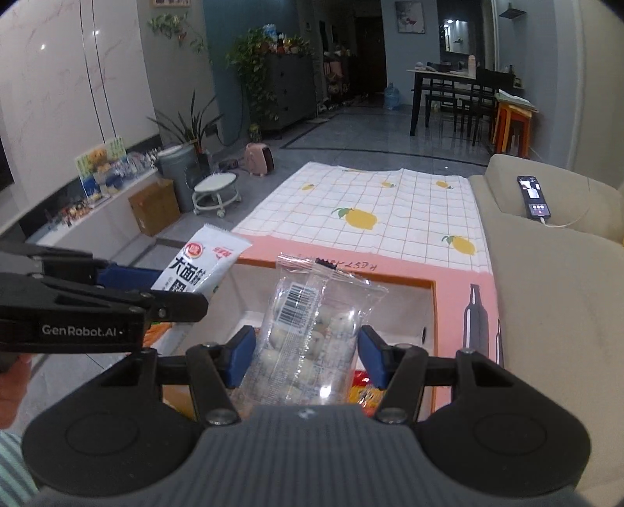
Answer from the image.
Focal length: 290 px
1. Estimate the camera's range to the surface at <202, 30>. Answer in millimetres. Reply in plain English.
Looking through the camera, the surface at <202, 30> is about 1821 mm away.
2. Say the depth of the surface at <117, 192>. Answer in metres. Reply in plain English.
The surface at <117, 192> is at a depth of 1.423 m.
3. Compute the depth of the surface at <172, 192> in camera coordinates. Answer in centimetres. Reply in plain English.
The estimated depth of the surface at <172, 192> from the camera is 160.1 cm.
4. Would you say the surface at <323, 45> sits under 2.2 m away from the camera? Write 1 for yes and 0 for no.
0
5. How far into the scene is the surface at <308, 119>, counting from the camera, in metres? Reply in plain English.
The distance between the lens and the surface at <308, 119> is 3.704 m.
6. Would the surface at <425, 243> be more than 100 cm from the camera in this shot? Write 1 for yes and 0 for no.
0
